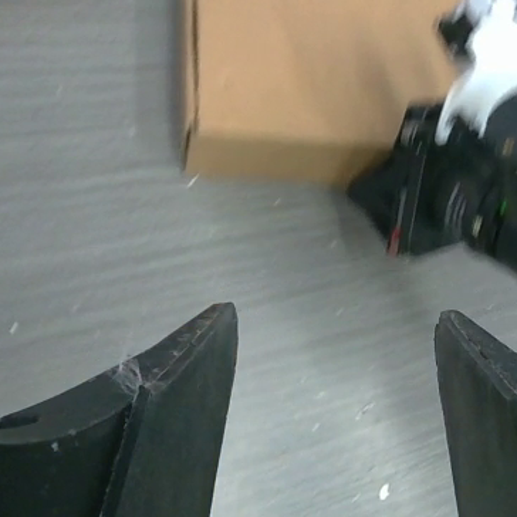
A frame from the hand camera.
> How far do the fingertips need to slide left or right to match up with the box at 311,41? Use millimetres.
Left by 18 millimetres.
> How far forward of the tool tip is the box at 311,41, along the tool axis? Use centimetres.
About 28 centimetres.
